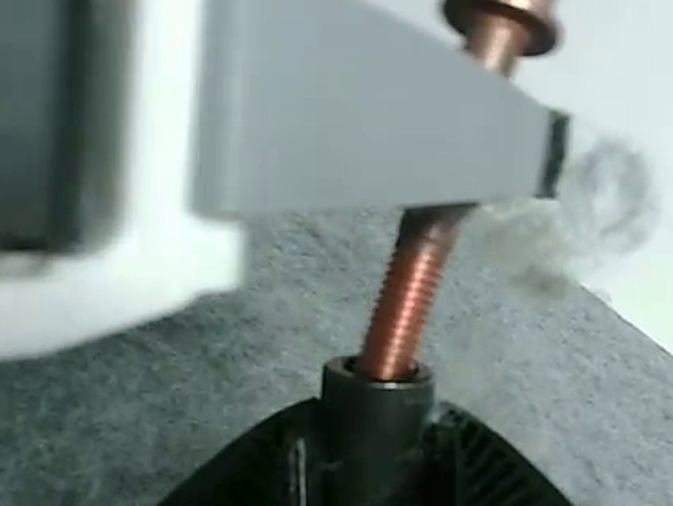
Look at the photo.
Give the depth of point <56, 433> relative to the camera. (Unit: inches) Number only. 9.6
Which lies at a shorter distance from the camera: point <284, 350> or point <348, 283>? point <284, 350>
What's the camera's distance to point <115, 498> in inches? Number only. 9.1
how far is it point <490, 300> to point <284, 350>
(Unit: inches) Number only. 6.0
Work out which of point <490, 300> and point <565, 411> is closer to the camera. point <565, 411>
